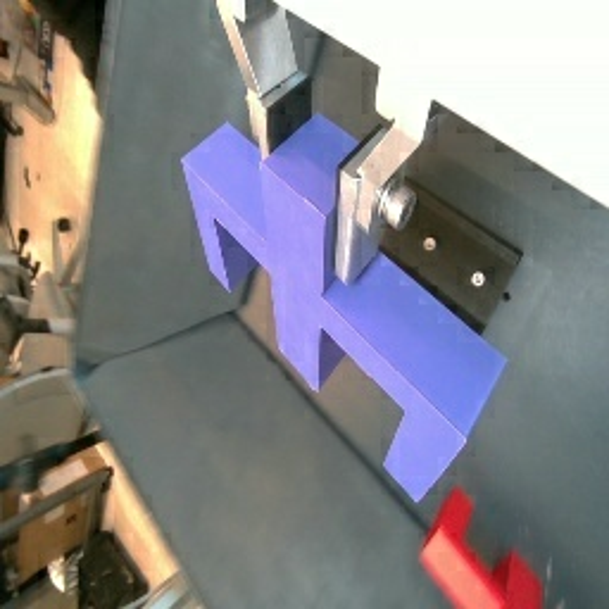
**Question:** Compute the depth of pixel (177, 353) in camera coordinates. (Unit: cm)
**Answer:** ~51.6 cm

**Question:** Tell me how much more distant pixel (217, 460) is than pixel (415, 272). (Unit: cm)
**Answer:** ~7.5 cm

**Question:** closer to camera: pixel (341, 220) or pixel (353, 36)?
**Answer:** pixel (353, 36)

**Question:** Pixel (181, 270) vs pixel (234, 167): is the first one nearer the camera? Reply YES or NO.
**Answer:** NO

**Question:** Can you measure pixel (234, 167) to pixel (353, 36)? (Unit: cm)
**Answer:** ~10.5 cm

